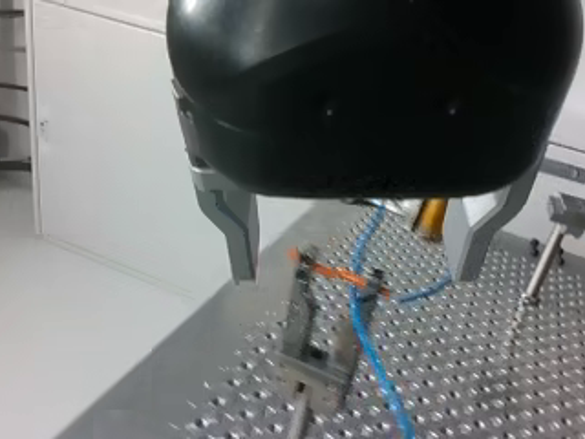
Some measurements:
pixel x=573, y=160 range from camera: 41.8 inches
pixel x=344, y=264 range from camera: 21.4 inches
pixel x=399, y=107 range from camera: 3.2 inches
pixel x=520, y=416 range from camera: 15.5 inches
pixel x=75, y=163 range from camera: 61.7 inches
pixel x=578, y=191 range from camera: 42.2 inches
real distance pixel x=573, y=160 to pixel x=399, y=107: 44.0 inches
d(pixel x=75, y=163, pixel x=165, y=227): 12.1 inches
